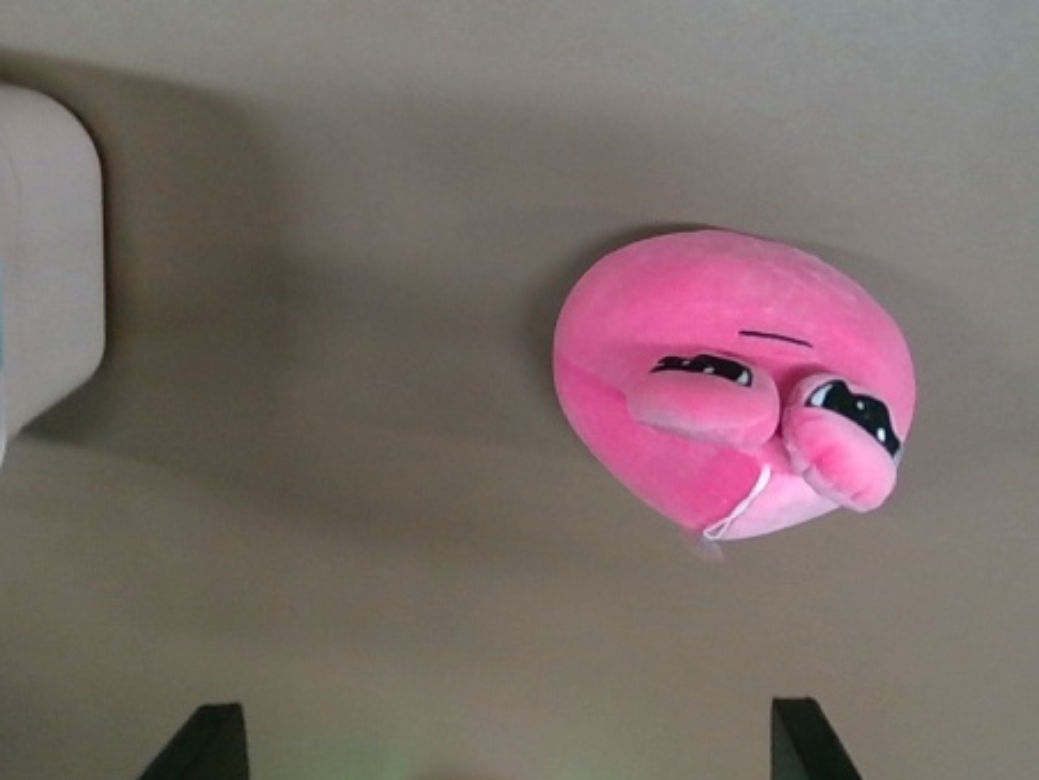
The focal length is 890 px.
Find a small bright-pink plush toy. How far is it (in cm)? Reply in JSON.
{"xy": [734, 378], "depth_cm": 36.2}
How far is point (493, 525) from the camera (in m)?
0.605
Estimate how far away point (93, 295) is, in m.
0.555
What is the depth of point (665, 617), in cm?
61.1
